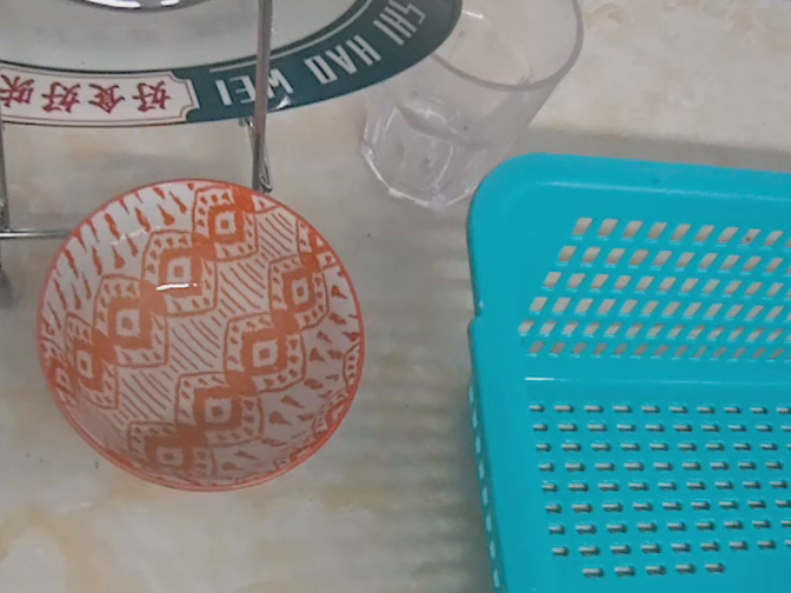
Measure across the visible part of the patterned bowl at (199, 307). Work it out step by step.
Actual size ≈ 11.7 cm
Opposite edges: (38, 334), (363, 334)
Apparent size = 363 − 38 = 325 px
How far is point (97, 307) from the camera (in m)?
0.305
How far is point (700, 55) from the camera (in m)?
0.471
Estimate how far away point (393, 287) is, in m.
0.369
